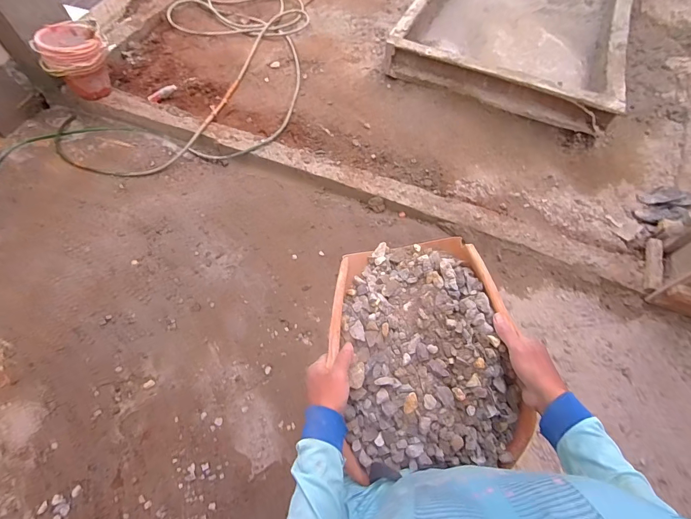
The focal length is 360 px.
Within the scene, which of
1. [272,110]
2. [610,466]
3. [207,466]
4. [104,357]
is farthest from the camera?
[272,110]

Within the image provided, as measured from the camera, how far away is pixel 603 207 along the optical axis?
1888mm

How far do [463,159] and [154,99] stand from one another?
1.895 m

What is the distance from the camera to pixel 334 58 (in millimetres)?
2345

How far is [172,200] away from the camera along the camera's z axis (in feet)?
6.191

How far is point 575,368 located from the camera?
1.489m

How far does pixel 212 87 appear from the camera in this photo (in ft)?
7.516

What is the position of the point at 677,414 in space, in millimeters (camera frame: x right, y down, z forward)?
(1294, 605, 1414)

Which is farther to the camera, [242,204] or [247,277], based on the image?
[242,204]

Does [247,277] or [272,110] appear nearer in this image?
[247,277]

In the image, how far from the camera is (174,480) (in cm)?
130.1

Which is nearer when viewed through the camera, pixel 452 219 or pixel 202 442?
pixel 202 442

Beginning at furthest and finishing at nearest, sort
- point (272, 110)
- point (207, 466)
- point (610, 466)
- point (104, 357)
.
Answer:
point (272, 110), point (104, 357), point (207, 466), point (610, 466)

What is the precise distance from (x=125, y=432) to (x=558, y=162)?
2418 millimetres

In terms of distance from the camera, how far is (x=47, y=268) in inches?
66.80

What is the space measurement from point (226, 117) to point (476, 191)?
59.03 inches

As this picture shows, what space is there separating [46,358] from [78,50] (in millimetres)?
1582

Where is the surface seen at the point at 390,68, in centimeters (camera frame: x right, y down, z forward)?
(26.0, -110.5, 209.6)

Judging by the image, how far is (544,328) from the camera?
5.151ft

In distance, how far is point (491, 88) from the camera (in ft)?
6.468

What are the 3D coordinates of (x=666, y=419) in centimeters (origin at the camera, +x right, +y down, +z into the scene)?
(124.4, 61.9, 140.5)

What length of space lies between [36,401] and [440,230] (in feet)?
5.984

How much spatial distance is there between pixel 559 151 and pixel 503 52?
86.4cm
